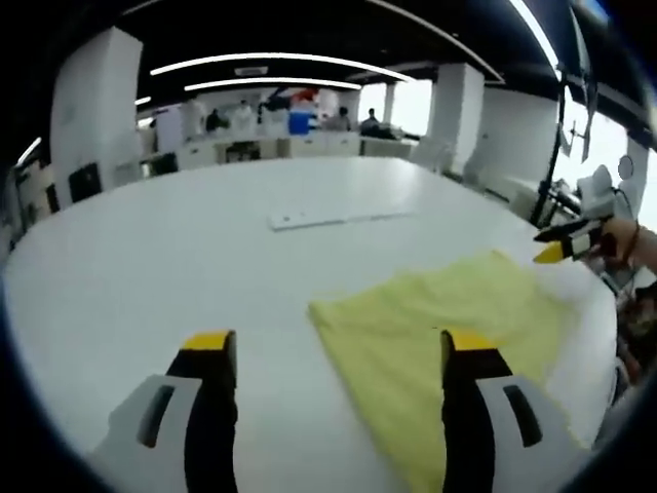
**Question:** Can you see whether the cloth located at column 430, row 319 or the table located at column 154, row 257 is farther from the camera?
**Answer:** That would be the table.

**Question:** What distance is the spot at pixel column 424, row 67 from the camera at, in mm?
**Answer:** I'd say 3720 millimetres.

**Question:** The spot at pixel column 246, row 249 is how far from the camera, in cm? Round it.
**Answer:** Roughly 30 centimetres from the viewpoint.

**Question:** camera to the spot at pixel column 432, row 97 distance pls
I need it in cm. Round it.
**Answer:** 400 centimetres or so.

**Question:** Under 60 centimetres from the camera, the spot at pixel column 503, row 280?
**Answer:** Yes.

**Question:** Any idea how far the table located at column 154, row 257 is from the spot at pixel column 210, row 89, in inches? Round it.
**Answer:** About 274 inches, straight-line.

